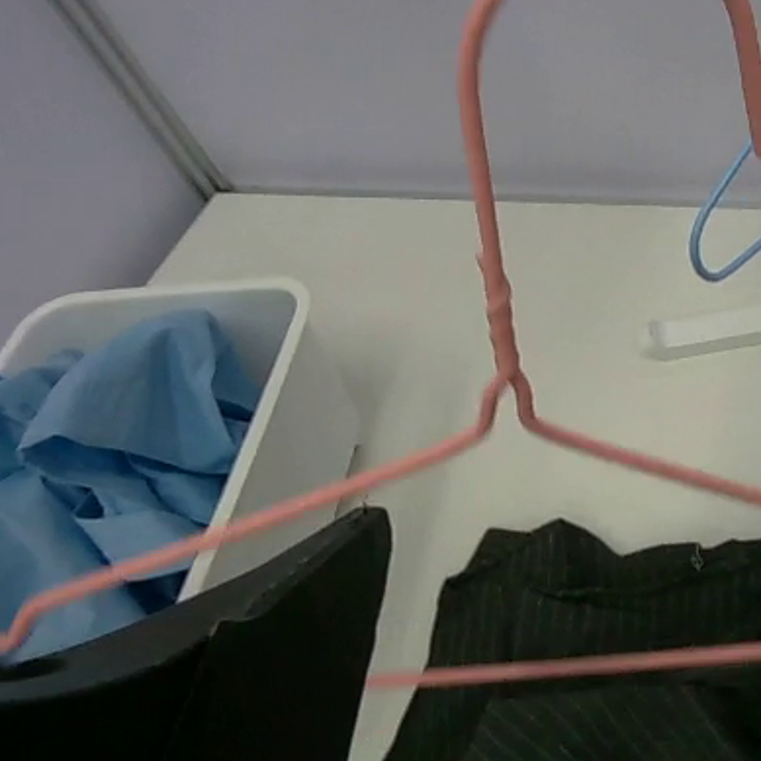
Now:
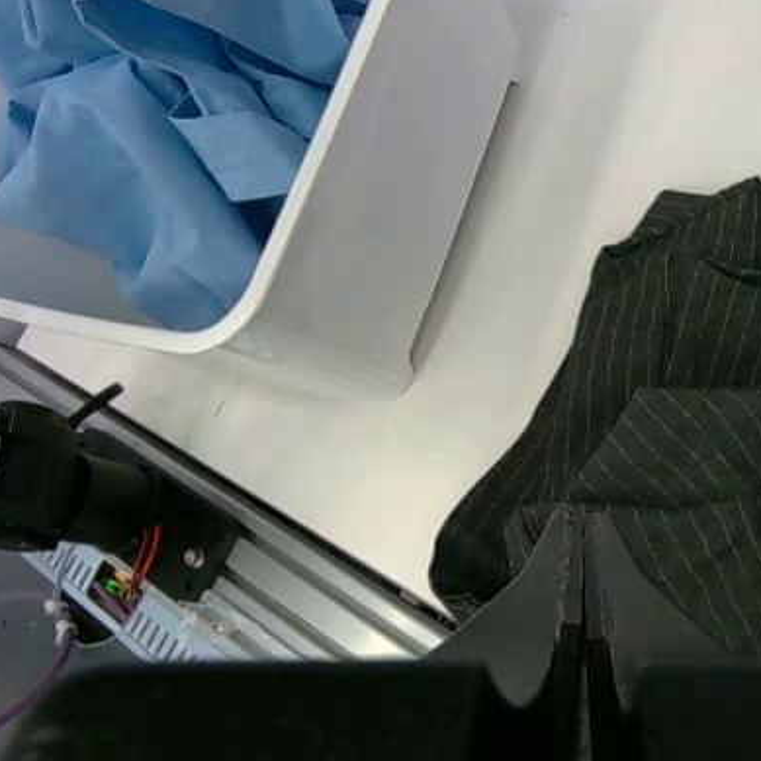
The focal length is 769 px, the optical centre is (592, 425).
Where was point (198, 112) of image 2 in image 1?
[102, 513]
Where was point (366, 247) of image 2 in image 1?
hidden
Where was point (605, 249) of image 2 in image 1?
[447, 581]
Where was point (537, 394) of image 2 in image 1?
[397, 713]
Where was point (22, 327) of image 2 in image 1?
out of view
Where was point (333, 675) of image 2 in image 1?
on the gripper
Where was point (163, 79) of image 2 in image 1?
[71, 490]
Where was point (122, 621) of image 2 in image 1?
out of view
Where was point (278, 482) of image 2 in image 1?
out of view
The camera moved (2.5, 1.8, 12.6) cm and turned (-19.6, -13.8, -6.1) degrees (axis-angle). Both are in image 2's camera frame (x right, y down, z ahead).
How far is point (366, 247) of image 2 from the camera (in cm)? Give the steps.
Match in image 1: hidden, so can't triangulate
Estimated depth: about 43.8 cm
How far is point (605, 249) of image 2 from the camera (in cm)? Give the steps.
Match in image 1: (447, 581)
Lens distortion: small
Without the rotation = (447, 581) rotated by (19.6, 13.8, 6.1) degrees = (634, 308)
Parallax in y = 308 - 249 = 59 px
Pixels from centre = 308 - 425 = -117 px
Depth = (focal length * move down - pixels from centre * move ahead) / parallax = (769 * 1.8 - (-117) * 12.6) / 59 = (1384.2 - (-1474.2)) / 59 = 2858.4 / 59 = 48.4 cm
